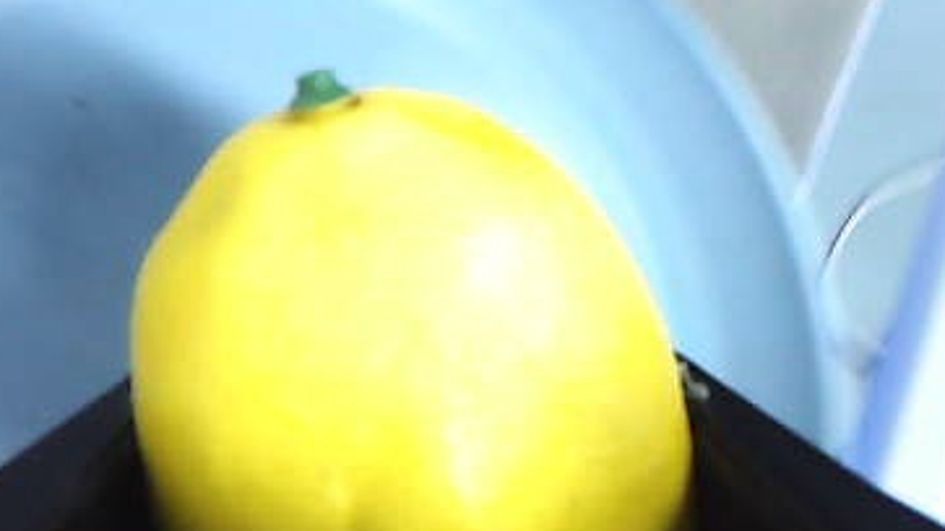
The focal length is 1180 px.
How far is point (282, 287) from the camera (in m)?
0.097
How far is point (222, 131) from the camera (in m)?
0.280
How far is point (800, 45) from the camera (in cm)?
35.4
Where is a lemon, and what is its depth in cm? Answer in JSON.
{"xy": [412, 425], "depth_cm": 9.2}
